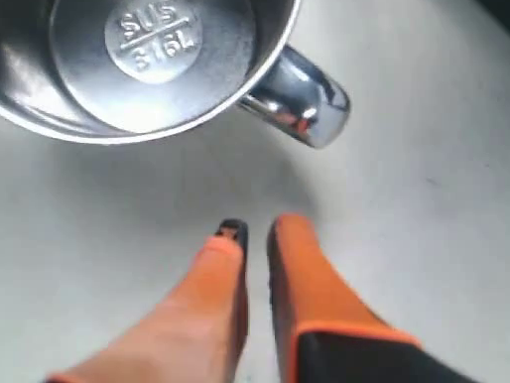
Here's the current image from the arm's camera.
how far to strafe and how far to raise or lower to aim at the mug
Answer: 2.2 inches to the left, 1.7 inches up
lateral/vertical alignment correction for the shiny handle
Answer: 0.4 inches to the right, 1.4 inches up
